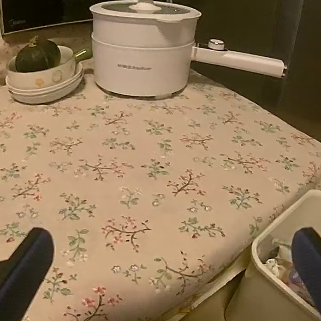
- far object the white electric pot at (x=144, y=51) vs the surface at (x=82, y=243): the white electric pot at (x=144, y=51)
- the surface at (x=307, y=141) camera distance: 49.7 cm
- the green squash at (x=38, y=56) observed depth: 50.2 cm
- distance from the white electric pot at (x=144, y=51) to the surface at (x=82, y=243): 36.1 cm
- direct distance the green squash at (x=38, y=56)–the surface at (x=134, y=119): 23.6 cm
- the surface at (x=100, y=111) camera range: 53.0 cm
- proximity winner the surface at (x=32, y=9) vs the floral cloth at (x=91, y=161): the floral cloth at (x=91, y=161)
